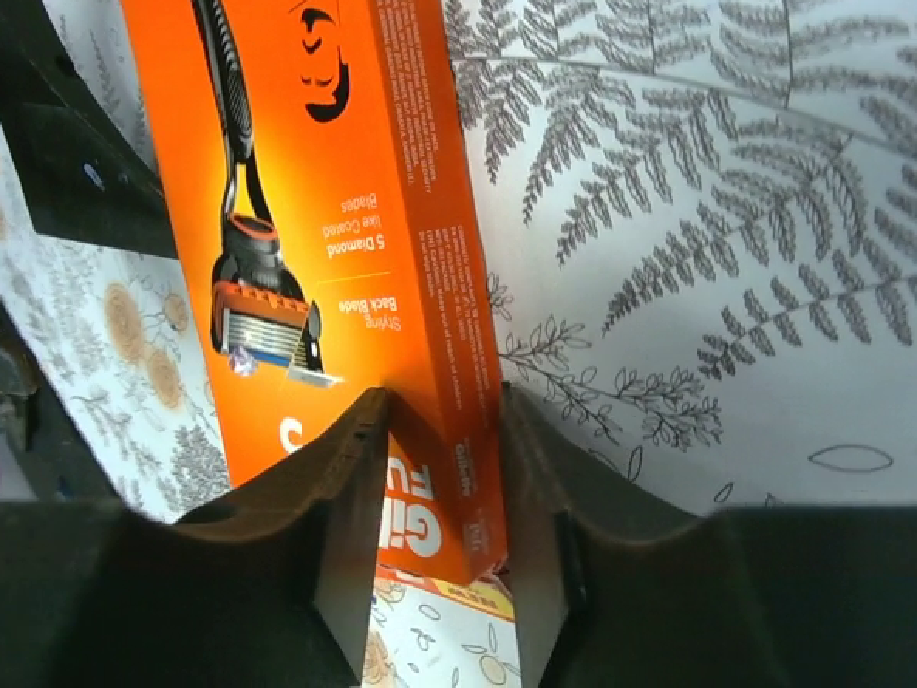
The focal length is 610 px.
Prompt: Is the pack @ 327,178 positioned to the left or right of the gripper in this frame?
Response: For the pack @ 327,178, it's left.

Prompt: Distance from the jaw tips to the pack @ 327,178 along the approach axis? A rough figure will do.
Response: Close to 0.04 m.

